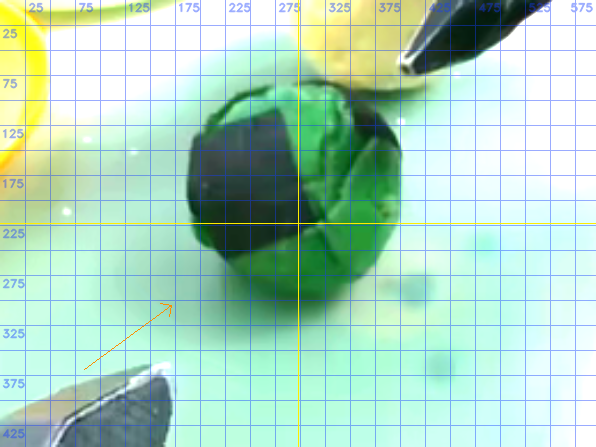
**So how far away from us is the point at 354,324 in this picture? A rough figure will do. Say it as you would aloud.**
twenty-four centimetres

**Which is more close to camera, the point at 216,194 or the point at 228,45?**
the point at 216,194

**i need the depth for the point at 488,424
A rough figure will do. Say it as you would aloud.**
twenty-one centimetres

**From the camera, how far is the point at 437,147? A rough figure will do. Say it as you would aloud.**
thirty centimetres

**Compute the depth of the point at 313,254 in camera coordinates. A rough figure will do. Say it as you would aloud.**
twenty-two centimetres

